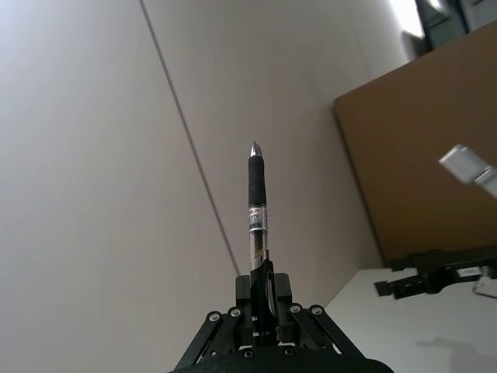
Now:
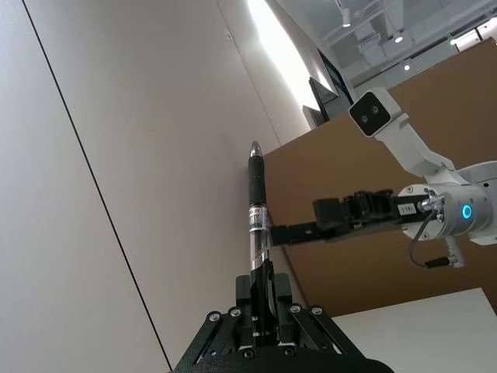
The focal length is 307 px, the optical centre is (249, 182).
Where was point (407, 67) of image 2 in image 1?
out of view
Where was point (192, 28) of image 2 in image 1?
out of view
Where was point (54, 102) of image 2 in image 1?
[144, 33]
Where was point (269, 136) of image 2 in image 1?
[358, 68]
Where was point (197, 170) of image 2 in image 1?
[279, 105]
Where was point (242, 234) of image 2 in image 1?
[321, 173]
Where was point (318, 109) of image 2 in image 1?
[420, 36]
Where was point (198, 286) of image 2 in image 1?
[275, 220]
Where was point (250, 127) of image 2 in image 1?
[338, 58]
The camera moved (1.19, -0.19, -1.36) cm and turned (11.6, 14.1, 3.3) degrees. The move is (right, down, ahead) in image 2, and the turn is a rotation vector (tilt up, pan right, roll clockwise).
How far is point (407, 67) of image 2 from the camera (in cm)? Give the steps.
In image 1: out of view, so can't triangulate
Depth ≈ 436.9 cm
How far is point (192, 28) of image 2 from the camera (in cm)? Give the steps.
In image 1: out of view, so can't triangulate
Depth ≈ 112.3 cm
